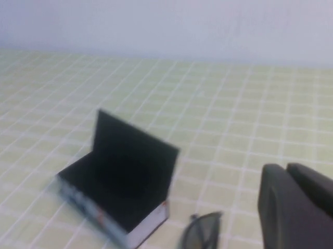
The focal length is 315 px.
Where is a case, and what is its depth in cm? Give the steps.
Position in the image: (122, 179)
Opposite edges: (94, 225), (151, 136)
Span in pixels = √((151 − 94)² + (225 − 136)²) = 106 px
True span ≈ 14.9 cm
Distance = focal length × true span / span in pixels = 315 × 14.9 / 106 = 44.3 cm
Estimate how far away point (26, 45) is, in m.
1.048
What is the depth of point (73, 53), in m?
0.996
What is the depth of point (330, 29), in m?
0.683
